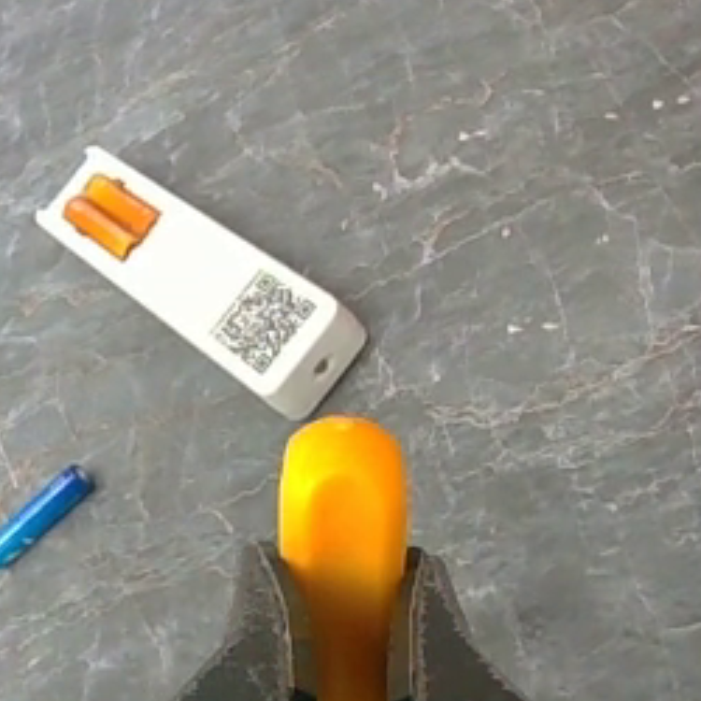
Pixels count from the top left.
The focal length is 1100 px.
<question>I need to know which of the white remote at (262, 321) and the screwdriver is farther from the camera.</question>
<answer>The white remote</answer>
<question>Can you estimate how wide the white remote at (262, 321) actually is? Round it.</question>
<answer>3 centimeters</answer>
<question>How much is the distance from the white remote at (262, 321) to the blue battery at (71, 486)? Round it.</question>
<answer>9 centimeters</answer>
